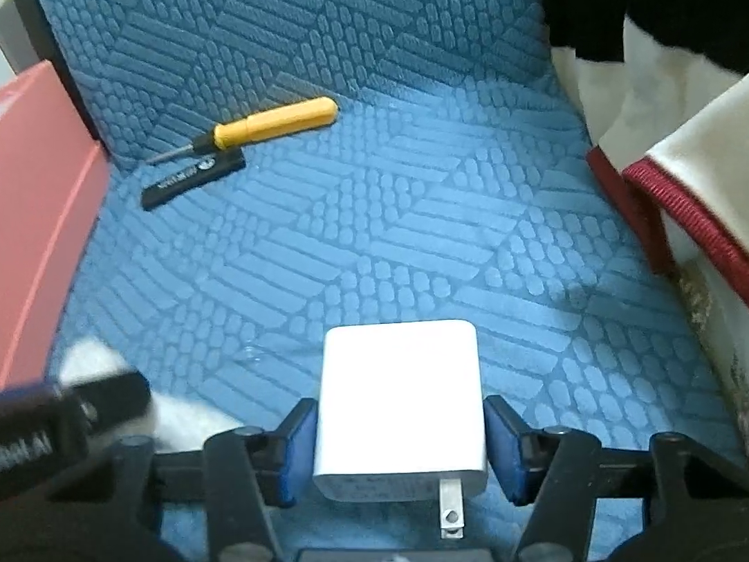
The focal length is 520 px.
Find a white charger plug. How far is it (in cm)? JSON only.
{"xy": [400, 405], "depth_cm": 13.2}
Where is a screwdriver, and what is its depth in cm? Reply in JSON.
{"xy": [265, 123], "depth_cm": 35.4}
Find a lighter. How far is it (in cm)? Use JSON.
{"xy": [193, 178], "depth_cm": 34.0}
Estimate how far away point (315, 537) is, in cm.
18.0
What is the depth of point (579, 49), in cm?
28.5
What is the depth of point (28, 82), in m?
0.278
